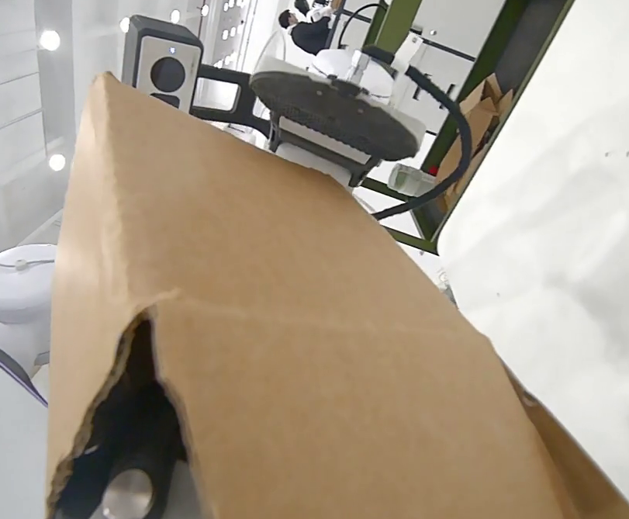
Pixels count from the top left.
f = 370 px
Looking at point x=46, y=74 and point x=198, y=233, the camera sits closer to point x=198, y=233.
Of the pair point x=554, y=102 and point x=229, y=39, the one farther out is point x=229, y=39.
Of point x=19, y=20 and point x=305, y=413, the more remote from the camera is point x=19, y=20.
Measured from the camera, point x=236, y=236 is 0.073 m away.
